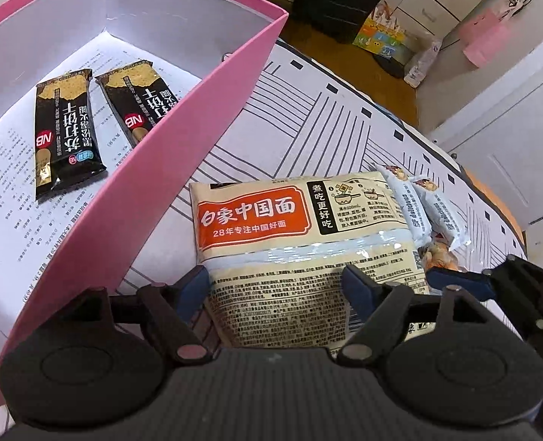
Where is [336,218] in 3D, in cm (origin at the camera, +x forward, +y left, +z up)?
(18.3, -4.3, 0.1)

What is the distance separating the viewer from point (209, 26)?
0.653ft

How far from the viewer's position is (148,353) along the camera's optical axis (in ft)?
0.186

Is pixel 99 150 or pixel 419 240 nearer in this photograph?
pixel 99 150

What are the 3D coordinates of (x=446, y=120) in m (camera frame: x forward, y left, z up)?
(1.015, -0.778, 0.431)

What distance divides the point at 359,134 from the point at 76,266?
0.307m

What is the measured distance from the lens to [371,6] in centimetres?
97.8

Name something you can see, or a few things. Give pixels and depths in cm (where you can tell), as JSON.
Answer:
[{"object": "striped cloth", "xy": [306, 97], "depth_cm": 29.8}, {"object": "noodle packet", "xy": [306, 243], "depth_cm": 17.2}, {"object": "pink box", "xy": [179, 149]}]

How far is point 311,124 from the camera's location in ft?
0.933

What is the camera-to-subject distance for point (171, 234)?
0.637ft

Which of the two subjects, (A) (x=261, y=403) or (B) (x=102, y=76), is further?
(B) (x=102, y=76)

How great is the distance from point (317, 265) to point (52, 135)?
0.718 ft

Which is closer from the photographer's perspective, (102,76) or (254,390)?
(254,390)

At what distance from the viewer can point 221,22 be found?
0.193 m

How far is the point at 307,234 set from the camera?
0.175m

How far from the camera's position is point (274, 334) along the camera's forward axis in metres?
0.142

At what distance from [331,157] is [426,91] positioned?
4.582 ft

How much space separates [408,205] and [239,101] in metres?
0.190
